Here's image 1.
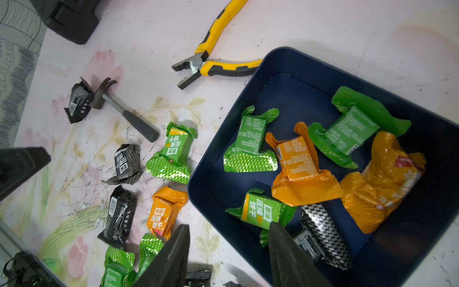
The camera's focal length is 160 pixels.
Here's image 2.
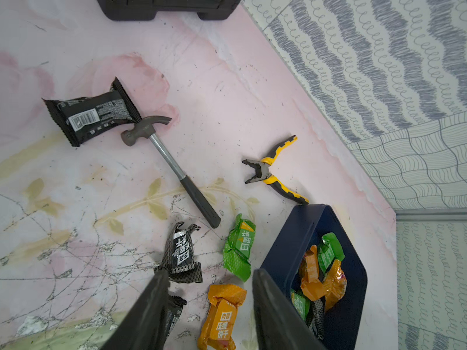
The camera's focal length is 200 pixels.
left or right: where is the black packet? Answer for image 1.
left
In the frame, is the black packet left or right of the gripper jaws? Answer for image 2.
left
